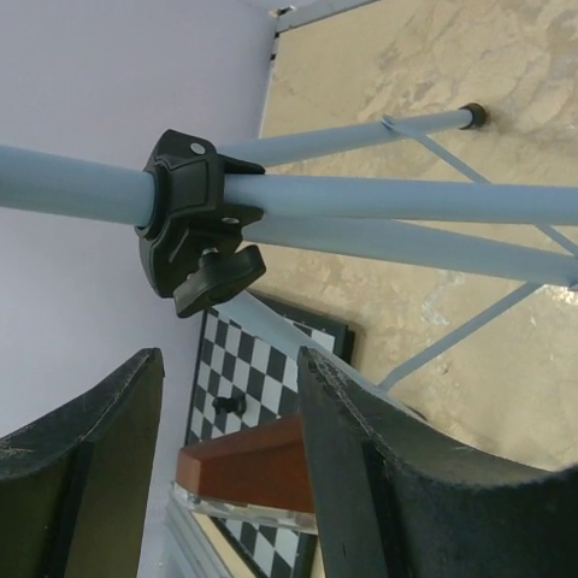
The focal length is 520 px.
Euclidean distance, fingertips → the black clamp knob at (198,267)?
0.04 m
What's the distance from the claw tips to the stand at (201,201)?
0.06 m
